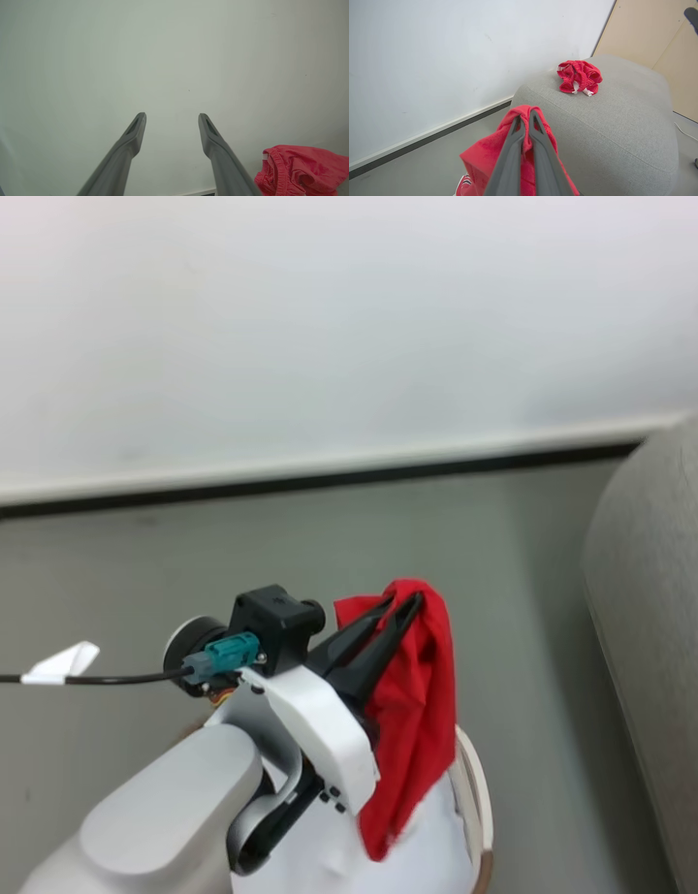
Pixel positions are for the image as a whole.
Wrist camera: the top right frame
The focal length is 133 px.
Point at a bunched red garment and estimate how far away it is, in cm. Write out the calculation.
Location: (579, 76)
Edges: (577, 93), (581, 60)
Apparent size = √((581 - 577)² + (93 - 60)²) = 33 px
Physical size ≈ 11.1 cm
Depth = focal length · physical size / apparent size = 133 · 11.1 / 33 = 44.7 cm
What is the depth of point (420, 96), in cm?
47.0
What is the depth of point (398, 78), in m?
0.396
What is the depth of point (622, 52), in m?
1.223
